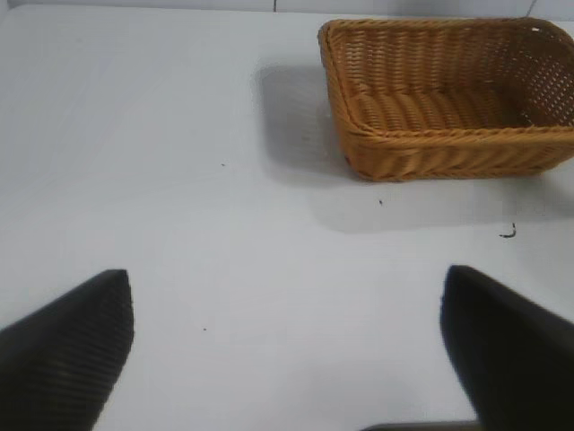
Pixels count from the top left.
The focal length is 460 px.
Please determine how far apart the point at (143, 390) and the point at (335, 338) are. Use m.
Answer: 0.139 m
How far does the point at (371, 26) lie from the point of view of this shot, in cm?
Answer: 47.3 cm
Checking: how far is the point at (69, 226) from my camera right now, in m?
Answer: 0.385 m
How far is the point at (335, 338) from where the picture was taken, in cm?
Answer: 34.9 cm
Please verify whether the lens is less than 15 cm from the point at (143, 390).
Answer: no
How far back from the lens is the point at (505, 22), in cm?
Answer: 49.1 cm
